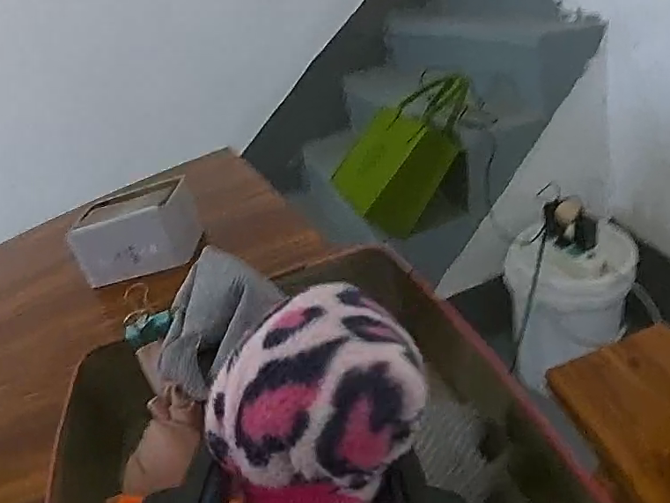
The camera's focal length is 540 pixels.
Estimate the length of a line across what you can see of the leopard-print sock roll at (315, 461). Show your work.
Actual size ≈ 3.4 cm
Edge pixels: (212, 452), (394, 468)
Size in the image = √((394 - 212)² + (468 - 452)²) = 183 px
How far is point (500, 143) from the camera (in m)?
1.112
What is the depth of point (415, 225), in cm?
119.0
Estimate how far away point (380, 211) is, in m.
1.130
